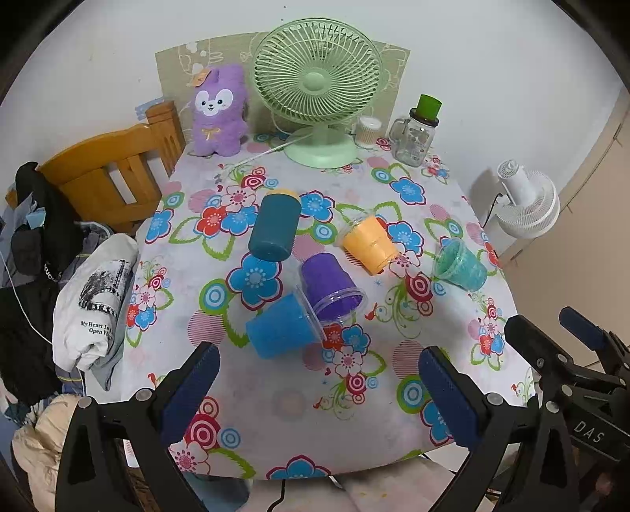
As seen in the photo, which lies farther from the camera: the spot at pixel [119, 256] or the spot at pixel [420, 101]?
The spot at pixel [119, 256].
As seen in the photo, which lies farther from the camera: the spot at pixel [429, 152] or the spot at pixel [219, 146]?
The spot at pixel [429, 152].
As seen in the photo, which lies farther from the camera: the spot at pixel [297, 430] or the spot at pixel [217, 315]?
The spot at pixel [217, 315].
Could you estimate how far the spot at pixel [369, 456] is from the camera?
Approximately 24.5 cm.
